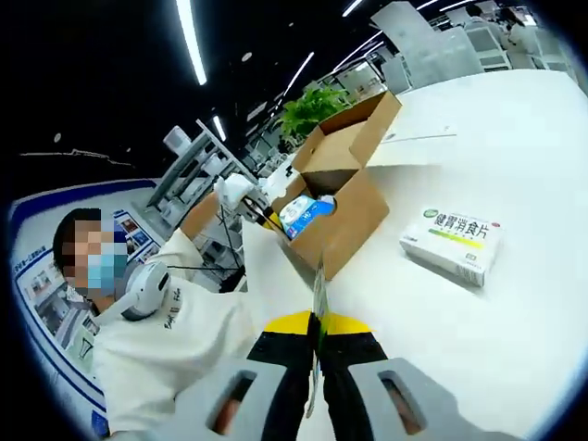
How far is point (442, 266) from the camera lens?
15.4 centimetres

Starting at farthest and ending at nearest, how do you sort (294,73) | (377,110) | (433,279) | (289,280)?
(294,73)
(289,280)
(377,110)
(433,279)

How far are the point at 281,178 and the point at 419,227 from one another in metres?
1.207

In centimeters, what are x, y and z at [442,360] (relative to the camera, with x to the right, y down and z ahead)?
(12.2, 11.9, 9.5)

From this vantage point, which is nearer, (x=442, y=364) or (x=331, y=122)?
(x=442, y=364)

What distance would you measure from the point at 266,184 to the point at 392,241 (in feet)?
5.034

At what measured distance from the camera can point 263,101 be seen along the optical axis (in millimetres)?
4754

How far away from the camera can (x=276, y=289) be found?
38.3cm

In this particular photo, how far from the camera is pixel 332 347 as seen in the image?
0.071 meters

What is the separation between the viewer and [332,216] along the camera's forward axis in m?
0.263

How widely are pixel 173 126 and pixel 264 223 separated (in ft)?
12.568

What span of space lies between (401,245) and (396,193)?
0.144 m

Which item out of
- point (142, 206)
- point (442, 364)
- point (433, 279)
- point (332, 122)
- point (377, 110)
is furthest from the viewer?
point (142, 206)

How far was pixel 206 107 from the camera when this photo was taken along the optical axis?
3306 millimetres

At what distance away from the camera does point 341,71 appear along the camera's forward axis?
420.9 centimetres

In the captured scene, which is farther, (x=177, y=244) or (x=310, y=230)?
(x=177, y=244)

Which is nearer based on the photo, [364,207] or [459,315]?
[459,315]

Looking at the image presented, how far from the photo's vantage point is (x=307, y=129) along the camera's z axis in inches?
34.41

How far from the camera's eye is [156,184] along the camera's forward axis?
3.229 metres

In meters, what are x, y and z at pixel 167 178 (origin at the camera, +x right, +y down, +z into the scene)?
(-1.829, -0.604, 2.328)

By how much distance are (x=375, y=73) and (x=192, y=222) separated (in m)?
5.708

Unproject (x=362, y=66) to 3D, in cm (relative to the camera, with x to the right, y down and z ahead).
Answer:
(175.2, -423.8, 384.5)

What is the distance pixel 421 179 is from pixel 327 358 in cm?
32.8
